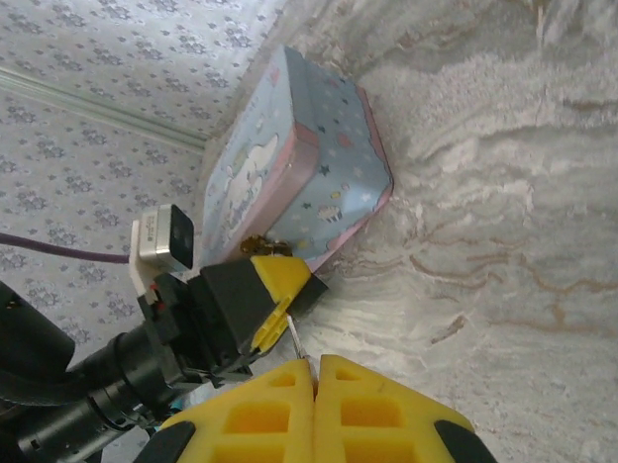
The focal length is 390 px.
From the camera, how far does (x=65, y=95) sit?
0.80 m

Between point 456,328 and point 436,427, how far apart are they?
13.3 cm

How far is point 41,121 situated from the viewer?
77.1 cm

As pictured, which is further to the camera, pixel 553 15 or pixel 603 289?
pixel 553 15

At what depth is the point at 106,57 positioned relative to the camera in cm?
72.5

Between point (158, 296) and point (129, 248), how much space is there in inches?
24.08

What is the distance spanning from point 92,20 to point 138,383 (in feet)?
2.21

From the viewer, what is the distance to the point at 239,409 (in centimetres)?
7.1

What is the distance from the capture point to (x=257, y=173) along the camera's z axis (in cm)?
25.4

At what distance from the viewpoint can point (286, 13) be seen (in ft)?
1.85

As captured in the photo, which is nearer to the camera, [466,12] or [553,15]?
[553,15]

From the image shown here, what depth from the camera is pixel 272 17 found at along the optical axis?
63.5cm

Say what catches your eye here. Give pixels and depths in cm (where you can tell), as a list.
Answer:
- key (294, 335)
- small brown fitting (260, 244): 26.3 cm

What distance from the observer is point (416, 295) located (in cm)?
21.1

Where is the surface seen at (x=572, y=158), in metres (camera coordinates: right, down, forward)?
(0.106, -0.029, 0.154)

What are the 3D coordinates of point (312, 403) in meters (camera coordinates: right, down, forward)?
(0.001, 0.031, 0.070)

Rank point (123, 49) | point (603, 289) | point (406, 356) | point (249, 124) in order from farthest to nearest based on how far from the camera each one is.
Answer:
point (123, 49)
point (249, 124)
point (406, 356)
point (603, 289)

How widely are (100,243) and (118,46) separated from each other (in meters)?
0.37
